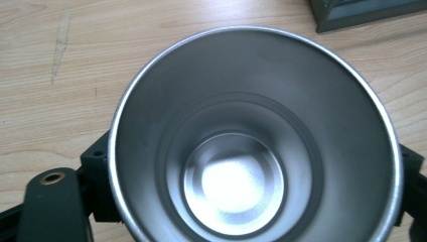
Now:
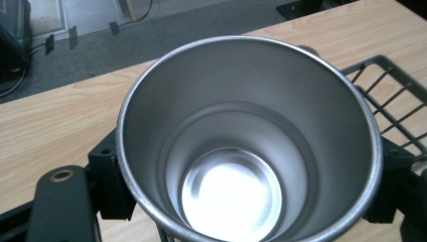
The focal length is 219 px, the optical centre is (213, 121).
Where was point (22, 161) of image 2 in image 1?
out of view
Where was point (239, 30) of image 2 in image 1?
out of view
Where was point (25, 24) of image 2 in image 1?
out of view
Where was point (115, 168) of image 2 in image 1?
on the gripper
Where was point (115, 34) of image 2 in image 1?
out of view
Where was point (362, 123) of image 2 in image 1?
on the gripper
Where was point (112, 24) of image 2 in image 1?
out of view
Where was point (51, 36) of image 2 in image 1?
out of view
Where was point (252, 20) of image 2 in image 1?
out of view
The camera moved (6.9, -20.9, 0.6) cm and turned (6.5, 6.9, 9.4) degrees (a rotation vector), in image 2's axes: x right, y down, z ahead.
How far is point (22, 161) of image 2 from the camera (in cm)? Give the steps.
In image 1: out of view, so can't triangulate
Estimated depth ~ 25.3 cm
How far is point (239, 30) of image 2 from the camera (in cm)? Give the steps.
In image 1: out of view, so can't triangulate
Estimated depth ~ 132.9 cm
